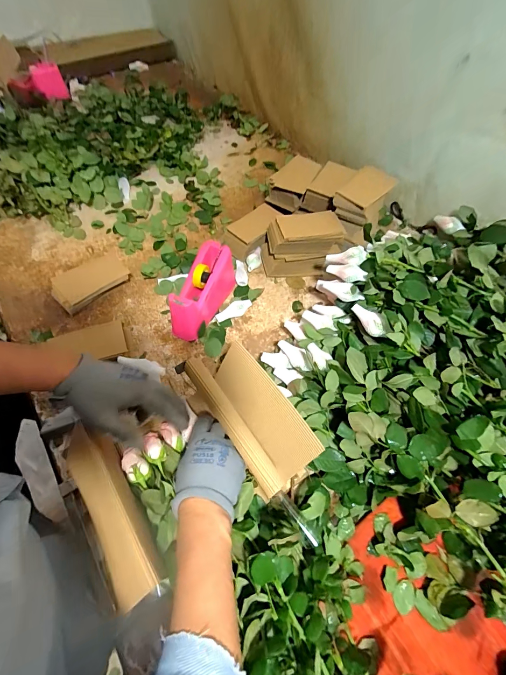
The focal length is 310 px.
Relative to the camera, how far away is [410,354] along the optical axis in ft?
1.738

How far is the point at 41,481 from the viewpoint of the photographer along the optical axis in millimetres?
876

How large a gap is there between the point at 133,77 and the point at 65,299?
1179 mm

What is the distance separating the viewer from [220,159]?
3.269 ft

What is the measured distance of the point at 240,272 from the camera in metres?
0.735

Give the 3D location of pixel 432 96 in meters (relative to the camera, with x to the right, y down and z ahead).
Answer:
(0.547, -0.734, 0.932)

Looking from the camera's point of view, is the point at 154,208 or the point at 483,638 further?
the point at 154,208

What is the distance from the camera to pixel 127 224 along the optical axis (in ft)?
2.714

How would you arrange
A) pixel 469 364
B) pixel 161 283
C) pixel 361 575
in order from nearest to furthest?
pixel 361 575 → pixel 469 364 → pixel 161 283

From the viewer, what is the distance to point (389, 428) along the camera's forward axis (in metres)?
0.472

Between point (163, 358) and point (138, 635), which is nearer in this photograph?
point (138, 635)

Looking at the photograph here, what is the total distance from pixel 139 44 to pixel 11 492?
1.668 m

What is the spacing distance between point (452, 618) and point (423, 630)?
0.145 feet

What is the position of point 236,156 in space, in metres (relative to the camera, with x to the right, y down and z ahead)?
(-0.056, -0.601, 1.019)

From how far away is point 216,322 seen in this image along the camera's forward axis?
26.83 inches

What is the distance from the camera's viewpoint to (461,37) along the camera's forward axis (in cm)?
81.4

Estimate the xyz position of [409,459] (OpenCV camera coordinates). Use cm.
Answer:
(23.5, 18.4, 45.9)

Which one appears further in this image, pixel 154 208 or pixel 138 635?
pixel 154 208

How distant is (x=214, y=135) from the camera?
108.6 cm

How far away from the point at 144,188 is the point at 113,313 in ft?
1.459

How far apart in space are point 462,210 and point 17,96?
149.3 cm

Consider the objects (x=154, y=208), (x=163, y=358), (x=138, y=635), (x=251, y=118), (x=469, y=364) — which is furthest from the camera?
(x=251, y=118)

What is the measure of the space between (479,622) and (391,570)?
13.0 centimetres
